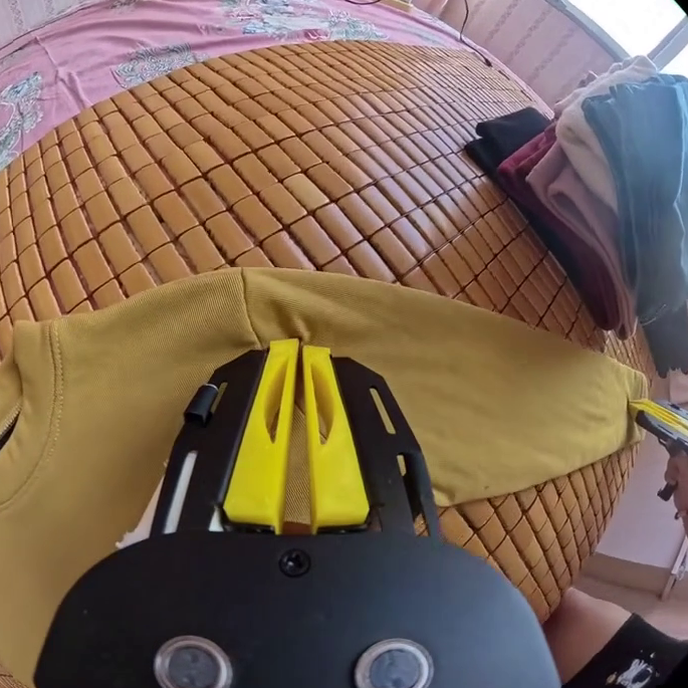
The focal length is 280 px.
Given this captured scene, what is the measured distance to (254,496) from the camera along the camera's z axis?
61 millimetres

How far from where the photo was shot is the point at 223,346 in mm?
162

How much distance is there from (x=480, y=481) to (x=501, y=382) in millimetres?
85

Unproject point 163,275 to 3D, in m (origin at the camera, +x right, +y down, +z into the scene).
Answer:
(-0.120, -0.046, 0.161)

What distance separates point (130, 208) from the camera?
16.0cm

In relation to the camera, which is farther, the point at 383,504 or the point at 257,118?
the point at 257,118

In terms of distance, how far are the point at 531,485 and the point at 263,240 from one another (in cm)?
31.2

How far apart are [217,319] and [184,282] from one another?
3.3 centimetres

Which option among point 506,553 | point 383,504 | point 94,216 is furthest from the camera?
point 506,553

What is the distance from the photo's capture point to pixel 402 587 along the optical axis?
0.142ft

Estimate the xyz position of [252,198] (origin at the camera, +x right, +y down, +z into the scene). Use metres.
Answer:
(-0.067, -0.112, 0.192)

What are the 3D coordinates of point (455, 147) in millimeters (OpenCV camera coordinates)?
(145, -238, 287)

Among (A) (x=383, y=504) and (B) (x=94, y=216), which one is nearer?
(A) (x=383, y=504)

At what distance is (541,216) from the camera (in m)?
0.266

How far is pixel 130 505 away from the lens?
12.1 cm

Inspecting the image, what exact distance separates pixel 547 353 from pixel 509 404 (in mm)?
78

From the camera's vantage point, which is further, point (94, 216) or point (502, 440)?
point (502, 440)

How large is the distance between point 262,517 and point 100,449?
0.466 feet

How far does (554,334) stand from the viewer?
26.1 cm

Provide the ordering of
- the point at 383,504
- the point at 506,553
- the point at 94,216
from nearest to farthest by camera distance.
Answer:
1. the point at 383,504
2. the point at 94,216
3. the point at 506,553

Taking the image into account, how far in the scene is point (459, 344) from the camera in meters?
0.218

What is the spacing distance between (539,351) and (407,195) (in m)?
0.194

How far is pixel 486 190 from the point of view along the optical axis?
0.929 ft
